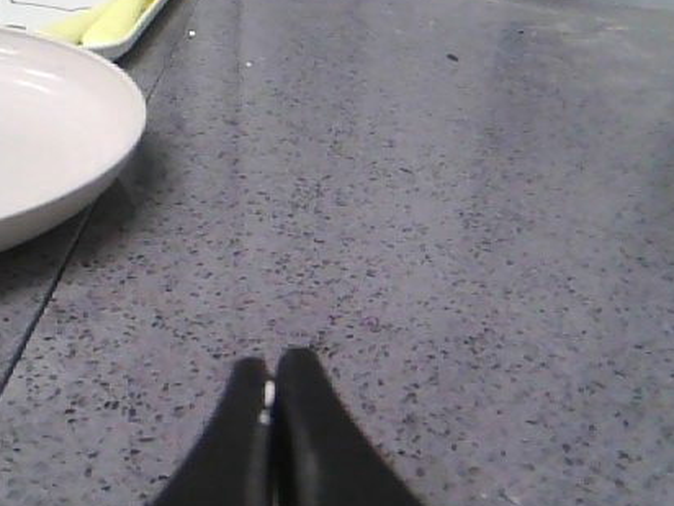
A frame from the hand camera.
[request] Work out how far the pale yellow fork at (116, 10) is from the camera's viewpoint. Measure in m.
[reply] approximately 0.45 meters
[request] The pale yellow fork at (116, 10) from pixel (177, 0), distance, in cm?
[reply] approximately 9 centimeters
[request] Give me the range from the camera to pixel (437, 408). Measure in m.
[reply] approximately 0.22 meters
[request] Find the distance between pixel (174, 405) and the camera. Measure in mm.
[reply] approximately 206 millimeters
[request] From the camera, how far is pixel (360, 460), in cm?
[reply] approximately 9 centimeters
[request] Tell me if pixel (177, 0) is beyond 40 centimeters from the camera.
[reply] yes
